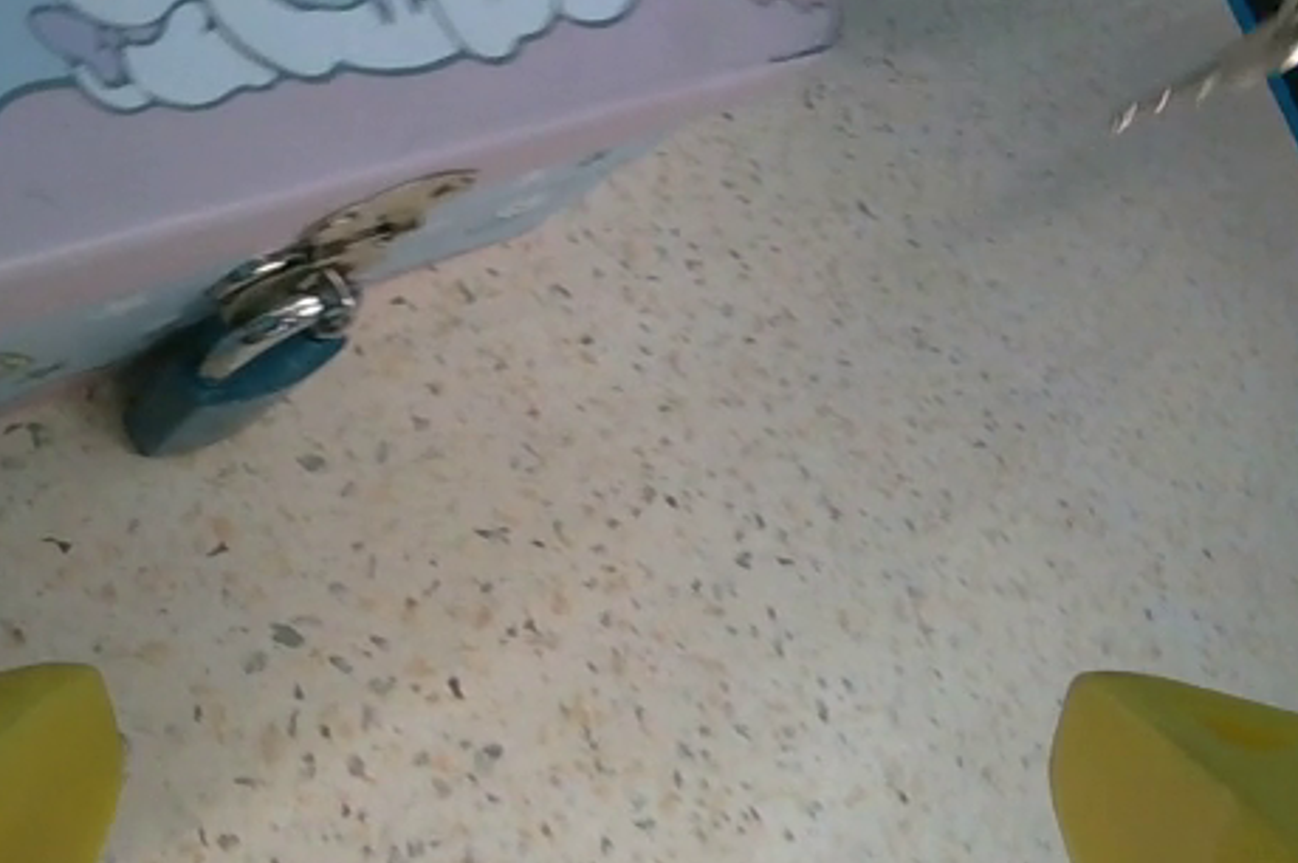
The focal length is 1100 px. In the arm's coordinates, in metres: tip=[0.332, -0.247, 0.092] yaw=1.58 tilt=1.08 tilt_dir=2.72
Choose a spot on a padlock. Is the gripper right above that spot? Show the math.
Padlock: at (244, 359)
Going straight down, the gripper lands at: (236, 777)
Gap right in the image ≈ -0.020 m
Gap up in the image ≈ 0.045 m
Image right, in the arm's axes = (cos(yaw), sin(yaw)) = (cos(1.58), sin(1.58)) = (-0.009, 1.000)
Image up, in the arm's axes = (-sin(yaw), cos(yaw)) = (-1.000, -0.009)
Move = gap right × image right + gap up × image up = -0.020 × (-0.009, 1.000) + 0.045 × (-1.000, -0.009) = (-0.045, -0.020) m
New position = tip + move = (0.332, -0.247) + (-0.045, -0.020) = (0.287, -0.267) m
Distance to move = √((-0.045)² + (-0.020)²) = 0.049 m
Lined up (within 0.02 m)? 0.049 ≥ 0.02, so no
